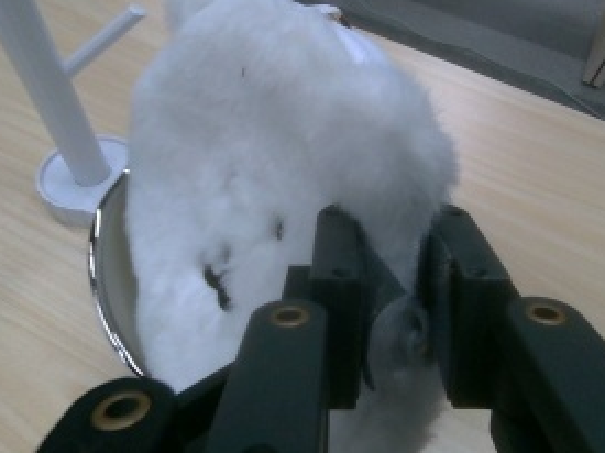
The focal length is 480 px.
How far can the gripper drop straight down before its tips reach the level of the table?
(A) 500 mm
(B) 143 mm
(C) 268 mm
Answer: B
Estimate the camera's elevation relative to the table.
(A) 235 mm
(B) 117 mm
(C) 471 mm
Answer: A
